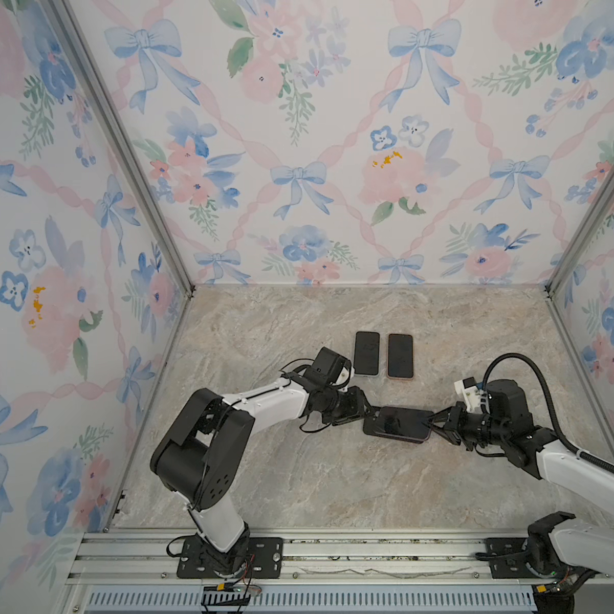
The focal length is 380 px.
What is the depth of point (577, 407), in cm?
97.5
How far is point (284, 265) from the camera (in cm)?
120.7
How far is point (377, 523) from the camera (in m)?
0.802
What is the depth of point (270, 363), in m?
1.052
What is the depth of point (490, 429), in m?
0.730
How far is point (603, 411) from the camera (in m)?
1.020
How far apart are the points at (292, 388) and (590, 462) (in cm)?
46.9
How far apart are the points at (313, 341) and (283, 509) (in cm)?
45.2
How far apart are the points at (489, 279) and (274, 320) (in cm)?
71.3
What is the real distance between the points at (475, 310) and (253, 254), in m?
0.705
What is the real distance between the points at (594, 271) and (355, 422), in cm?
78.9
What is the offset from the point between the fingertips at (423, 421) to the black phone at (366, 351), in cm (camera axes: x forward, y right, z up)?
22.3, -11.7, 14.1
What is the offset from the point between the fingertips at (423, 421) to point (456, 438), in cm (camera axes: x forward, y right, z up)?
-7.9, 4.9, -1.4
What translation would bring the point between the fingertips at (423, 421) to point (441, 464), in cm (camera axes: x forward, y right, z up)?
3.4, 4.7, -10.7
